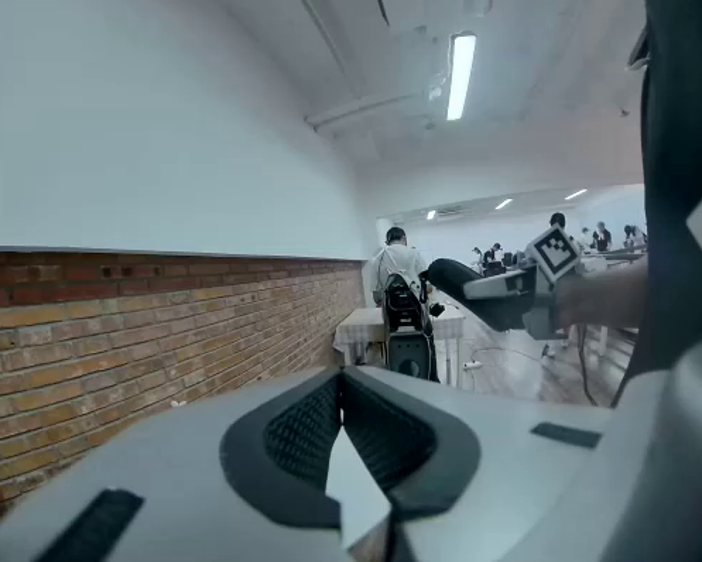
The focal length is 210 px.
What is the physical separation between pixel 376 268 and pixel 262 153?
1175mm

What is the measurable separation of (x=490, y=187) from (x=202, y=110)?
3.712 m

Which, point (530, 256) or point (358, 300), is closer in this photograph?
point (530, 256)

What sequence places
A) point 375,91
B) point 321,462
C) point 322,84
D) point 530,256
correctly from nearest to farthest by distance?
point 321,462
point 530,256
point 322,84
point 375,91

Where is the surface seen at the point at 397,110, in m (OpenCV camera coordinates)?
(0.605, -2.059, 2.140)

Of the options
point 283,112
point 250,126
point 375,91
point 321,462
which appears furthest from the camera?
point 375,91

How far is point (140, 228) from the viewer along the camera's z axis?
1.581 ft

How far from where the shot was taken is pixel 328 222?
2.015 metres

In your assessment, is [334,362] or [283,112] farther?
[334,362]

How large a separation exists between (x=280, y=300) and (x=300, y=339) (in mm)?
375

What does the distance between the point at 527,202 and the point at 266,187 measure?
19.379 ft

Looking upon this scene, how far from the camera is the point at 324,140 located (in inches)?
83.61

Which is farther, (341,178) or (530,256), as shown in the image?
(341,178)

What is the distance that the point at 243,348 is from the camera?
1044 mm

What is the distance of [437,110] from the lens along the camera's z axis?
214.1 cm

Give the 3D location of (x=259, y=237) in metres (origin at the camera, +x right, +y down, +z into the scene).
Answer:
(-0.487, -0.227, 1.058)

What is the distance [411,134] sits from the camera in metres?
2.712

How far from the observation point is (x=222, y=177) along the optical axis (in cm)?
81.5

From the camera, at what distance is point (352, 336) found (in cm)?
208.9

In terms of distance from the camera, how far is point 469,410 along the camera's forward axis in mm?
69

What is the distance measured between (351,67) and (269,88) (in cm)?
93.3

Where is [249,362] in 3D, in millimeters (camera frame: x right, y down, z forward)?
(-549, 455, 1068)

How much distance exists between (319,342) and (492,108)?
12.478ft
